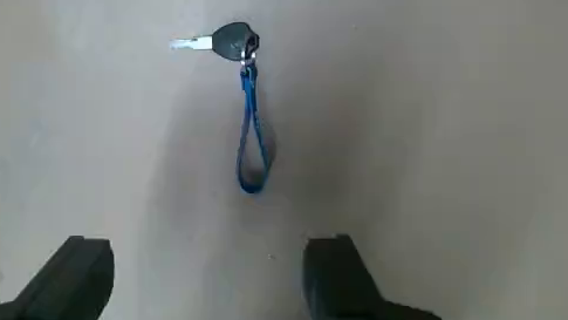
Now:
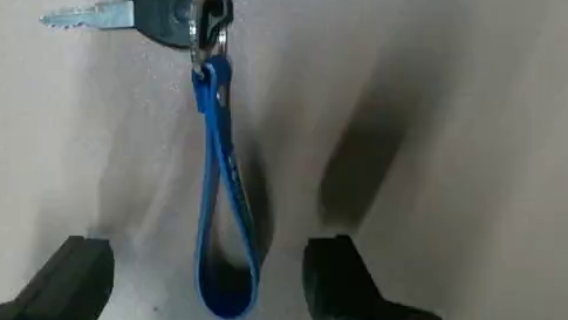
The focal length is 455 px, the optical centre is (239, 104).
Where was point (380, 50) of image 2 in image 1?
[329, 64]
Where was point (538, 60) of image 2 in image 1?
[406, 70]
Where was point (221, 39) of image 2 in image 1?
[253, 56]
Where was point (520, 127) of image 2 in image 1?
[398, 103]
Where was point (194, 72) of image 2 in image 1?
[242, 71]
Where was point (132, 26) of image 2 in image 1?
[211, 48]
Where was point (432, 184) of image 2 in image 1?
[355, 131]
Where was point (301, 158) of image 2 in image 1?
[290, 115]
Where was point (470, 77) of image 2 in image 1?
[373, 78]
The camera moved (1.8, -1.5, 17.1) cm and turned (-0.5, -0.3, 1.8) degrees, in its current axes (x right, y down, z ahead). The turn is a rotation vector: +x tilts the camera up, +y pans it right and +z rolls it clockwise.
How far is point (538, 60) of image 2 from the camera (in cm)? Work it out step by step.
Same point in image 1: (406, 70)
Lens distortion: small
Corrected for the turn = (406, 70) rotated by (0.5, 0.3, -1.8) degrees = (408, 61)
Parallax in x = 408 - 538 = -130 px
Pixels from centre = 408 - 239 = 169 px
Depth = (focal length × move right - pixels from centre × move ahead) / parallax = (455 × 1.8 - 169 × 17.1) / (-130) = (819 - 2889.9) / (-130) = -2070.9 / (-130) = 15.9 cm
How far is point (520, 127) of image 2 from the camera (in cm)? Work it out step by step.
Same point in image 1: (398, 103)
Lens distortion: small
Corrected for the turn = (398, 103) rotated by (0.5, 0.3, -1.8) degrees = (401, 94)
Parallax in x = 401 - 520 = -119 px
Pixels from centre = 401 - 239 = 162 px
Depth = (focal length × move right - pixels from centre × move ahead) / parallax = (455 × 1.8 - 162 × 17.1) / (-119) = (819 - 2770.2) / (-119) = -1951.2 / (-119) = 16.4 cm
